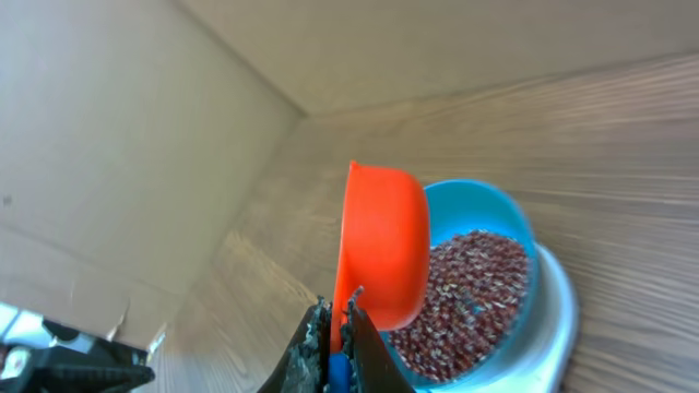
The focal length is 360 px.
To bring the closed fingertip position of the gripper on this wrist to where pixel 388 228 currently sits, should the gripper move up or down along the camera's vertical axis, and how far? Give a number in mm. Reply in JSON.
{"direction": "up", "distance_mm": 24}

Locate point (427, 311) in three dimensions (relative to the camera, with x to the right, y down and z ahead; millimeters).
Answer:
(71, 102, 309)

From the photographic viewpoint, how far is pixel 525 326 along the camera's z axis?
0.684 ft

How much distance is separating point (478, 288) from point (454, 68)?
33.6 cm

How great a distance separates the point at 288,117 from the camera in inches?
39.89

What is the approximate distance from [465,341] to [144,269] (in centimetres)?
85.2

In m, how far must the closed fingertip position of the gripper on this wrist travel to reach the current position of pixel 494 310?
0.215

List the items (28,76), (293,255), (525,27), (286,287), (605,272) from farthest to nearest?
(28,76) > (293,255) > (286,287) > (525,27) > (605,272)

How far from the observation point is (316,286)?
21.30 inches

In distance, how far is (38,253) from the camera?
0.750 metres

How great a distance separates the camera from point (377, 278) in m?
0.112

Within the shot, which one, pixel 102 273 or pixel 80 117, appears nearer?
pixel 80 117

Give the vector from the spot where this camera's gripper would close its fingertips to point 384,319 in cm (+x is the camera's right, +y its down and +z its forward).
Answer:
(1.3, 0.6, 2.2)

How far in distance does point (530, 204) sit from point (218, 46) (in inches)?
32.34

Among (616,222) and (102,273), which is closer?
(616,222)

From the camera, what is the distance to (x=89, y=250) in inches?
31.61

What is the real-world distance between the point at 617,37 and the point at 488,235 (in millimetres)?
235

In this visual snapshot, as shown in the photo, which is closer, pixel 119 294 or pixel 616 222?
pixel 616 222

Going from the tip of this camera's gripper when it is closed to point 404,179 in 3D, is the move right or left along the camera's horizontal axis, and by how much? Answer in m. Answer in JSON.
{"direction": "right", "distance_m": 0.021}

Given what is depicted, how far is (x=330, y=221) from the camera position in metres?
0.610

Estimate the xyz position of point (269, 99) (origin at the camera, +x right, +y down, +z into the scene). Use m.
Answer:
(-0.212, -0.259, 0.968)

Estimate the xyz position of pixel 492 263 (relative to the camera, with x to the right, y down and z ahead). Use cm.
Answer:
(12.1, 5.7, 29.4)

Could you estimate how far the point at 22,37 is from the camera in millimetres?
692

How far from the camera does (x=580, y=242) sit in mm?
301

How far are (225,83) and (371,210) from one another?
0.892m

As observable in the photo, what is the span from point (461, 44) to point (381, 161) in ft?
0.708

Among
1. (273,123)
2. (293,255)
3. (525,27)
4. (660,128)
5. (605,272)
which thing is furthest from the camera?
(273,123)
